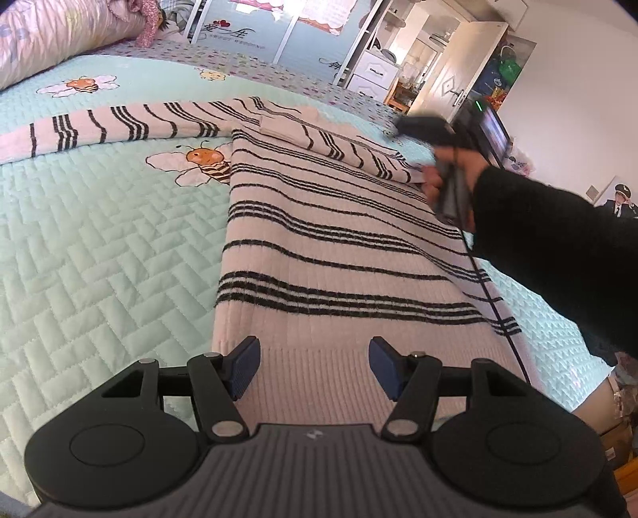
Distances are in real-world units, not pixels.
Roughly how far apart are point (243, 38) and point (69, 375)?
2475 mm

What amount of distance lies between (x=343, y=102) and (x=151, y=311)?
112.5 centimetres

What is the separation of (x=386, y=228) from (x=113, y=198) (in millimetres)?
284

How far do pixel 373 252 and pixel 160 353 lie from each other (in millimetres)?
207

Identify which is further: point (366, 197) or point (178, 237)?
point (366, 197)

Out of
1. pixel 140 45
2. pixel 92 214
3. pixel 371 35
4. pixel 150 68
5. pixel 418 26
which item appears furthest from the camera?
pixel 418 26

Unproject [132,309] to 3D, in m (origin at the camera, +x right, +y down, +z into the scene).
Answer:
(-0.113, 0.023, 0.159)

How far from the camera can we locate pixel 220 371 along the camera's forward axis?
0.094 m

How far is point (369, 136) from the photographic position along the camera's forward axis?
720 millimetres

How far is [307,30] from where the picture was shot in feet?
5.788

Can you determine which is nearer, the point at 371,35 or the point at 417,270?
the point at 417,270

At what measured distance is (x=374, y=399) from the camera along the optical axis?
0.171 metres

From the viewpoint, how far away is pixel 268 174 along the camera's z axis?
12.14 inches

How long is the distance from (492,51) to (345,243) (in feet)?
10.129

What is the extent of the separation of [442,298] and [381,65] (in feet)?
8.485

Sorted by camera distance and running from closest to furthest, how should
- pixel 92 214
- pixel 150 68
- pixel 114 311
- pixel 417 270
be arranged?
1. pixel 114 311
2. pixel 92 214
3. pixel 417 270
4. pixel 150 68

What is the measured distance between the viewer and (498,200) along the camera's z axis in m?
0.250

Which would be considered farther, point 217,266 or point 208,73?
point 208,73

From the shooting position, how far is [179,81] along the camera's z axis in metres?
0.514

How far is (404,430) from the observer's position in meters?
0.059

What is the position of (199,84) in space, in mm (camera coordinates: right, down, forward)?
(-257, -422, 539)

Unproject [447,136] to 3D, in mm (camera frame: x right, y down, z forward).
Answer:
(157, -159, 298)

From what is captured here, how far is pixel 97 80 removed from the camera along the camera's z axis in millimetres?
391
